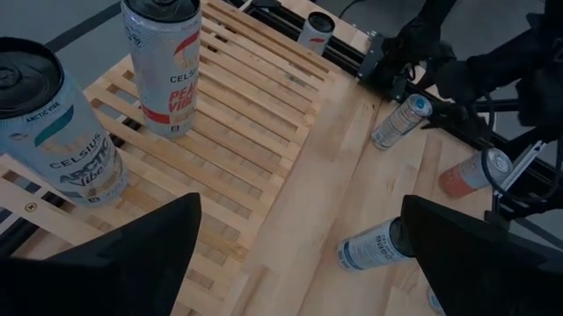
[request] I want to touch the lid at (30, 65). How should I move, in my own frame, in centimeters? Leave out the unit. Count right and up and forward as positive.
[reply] [-15.1, 5.2, 6.9]
